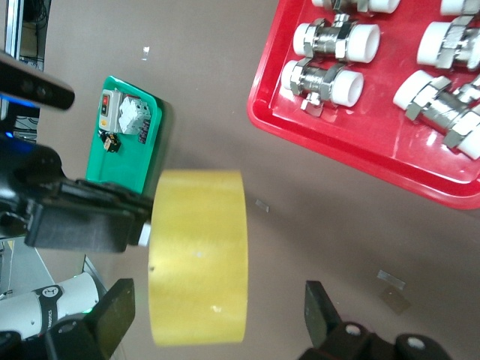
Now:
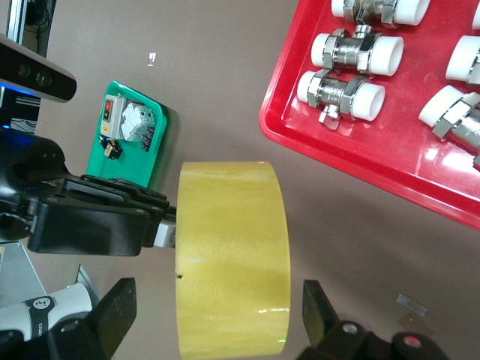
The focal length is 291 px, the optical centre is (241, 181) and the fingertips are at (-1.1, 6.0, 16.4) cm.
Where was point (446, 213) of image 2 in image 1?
[420, 192]
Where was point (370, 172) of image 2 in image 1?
[352, 157]
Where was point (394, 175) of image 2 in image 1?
[374, 158]
